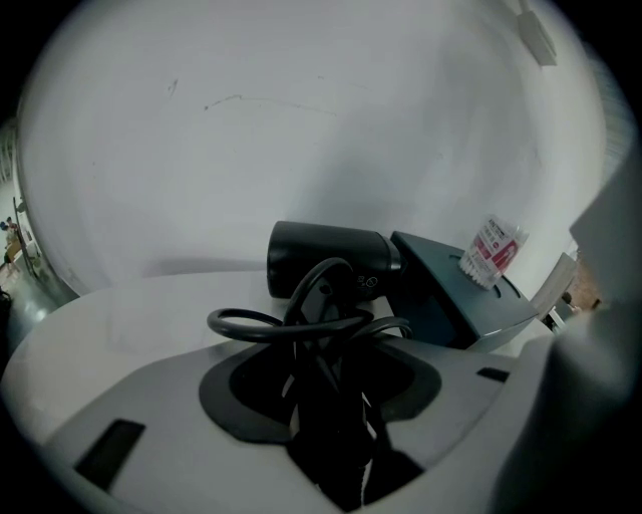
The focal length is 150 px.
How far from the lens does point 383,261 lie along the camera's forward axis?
0.422ft

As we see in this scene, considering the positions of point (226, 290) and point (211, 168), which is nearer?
point (211, 168)

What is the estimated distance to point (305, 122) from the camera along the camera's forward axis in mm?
112

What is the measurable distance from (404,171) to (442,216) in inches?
3.46

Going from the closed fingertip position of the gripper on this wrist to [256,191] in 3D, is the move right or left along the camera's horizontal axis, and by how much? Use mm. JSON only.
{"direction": "left", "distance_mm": 76}

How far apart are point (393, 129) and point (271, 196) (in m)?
0.143

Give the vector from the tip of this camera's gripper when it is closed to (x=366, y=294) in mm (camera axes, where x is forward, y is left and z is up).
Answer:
(22, -33, 20)

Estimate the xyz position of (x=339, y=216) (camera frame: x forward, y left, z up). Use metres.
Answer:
(0.166, -0.020, 0.046)

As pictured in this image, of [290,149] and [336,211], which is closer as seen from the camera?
[290,149]

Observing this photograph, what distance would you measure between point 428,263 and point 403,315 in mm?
59

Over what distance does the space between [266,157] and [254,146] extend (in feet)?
0.054

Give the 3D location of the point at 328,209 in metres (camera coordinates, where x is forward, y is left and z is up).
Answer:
(0.161, -0.008, 0.053)

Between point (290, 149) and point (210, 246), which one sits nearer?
point (290, 149)

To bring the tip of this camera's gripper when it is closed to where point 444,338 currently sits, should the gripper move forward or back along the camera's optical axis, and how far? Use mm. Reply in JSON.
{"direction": "back", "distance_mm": 21}

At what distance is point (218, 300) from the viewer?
0.148m

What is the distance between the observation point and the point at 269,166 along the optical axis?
0.432 ft

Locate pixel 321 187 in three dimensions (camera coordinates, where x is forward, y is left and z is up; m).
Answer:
(0.147, 0.000, 0.072)

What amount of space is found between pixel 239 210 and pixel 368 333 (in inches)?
6.77

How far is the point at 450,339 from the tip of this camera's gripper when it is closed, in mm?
92

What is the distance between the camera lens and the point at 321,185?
146 millimetres

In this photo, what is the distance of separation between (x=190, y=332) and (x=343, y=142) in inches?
9.44

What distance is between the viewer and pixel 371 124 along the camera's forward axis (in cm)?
11.3

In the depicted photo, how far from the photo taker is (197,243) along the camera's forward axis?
171 millimetres

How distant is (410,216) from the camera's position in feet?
0.555

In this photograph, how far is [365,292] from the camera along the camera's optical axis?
0.429 feet
